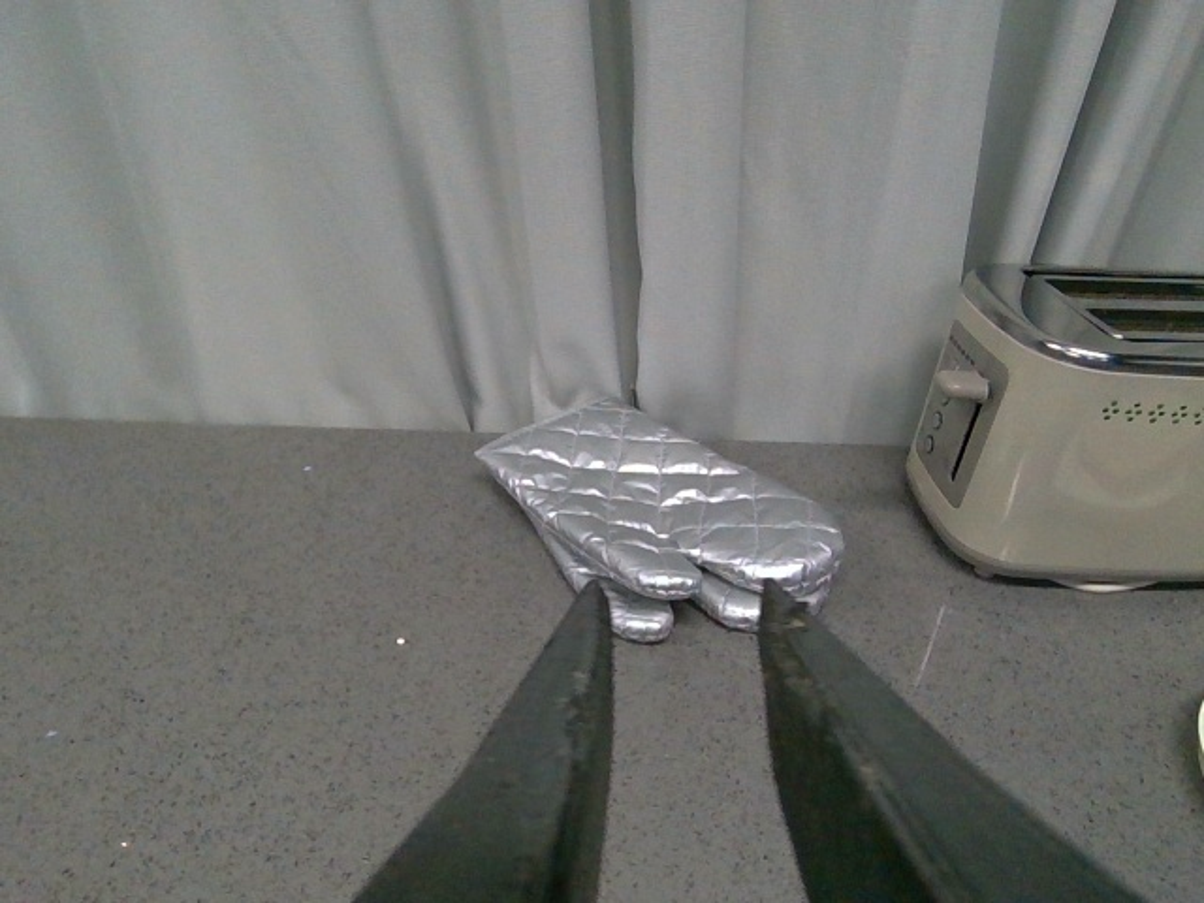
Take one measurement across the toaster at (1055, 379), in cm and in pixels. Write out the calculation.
Real span ≈ 22.6 cm
Edge pixels: (1055, 269), (1055, 580)
Span in the image = 580 - 269 = 311 px
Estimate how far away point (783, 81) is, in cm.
52.6
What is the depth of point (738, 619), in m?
0.478
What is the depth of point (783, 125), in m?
0.543
